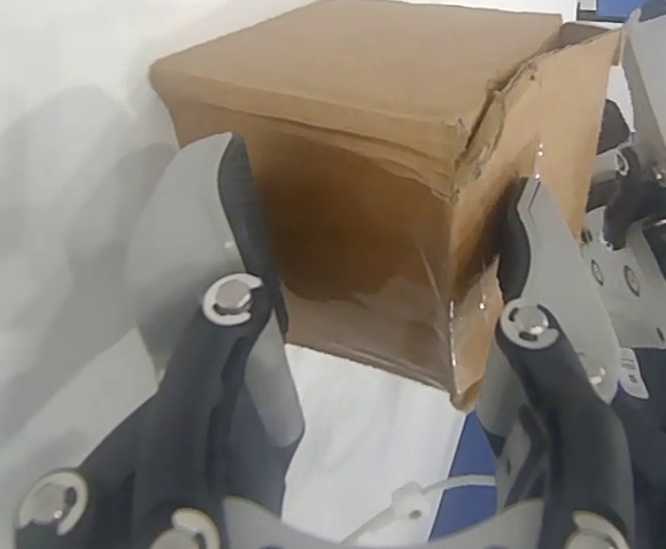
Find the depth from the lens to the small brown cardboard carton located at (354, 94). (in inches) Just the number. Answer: 4.3
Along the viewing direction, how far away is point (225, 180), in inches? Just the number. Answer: 4.4
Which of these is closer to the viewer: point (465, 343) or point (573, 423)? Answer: point (573, 423)
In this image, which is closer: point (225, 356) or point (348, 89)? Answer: point (225, 356)
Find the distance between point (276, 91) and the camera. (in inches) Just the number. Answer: 4.4
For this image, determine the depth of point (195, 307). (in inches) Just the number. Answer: 4.1
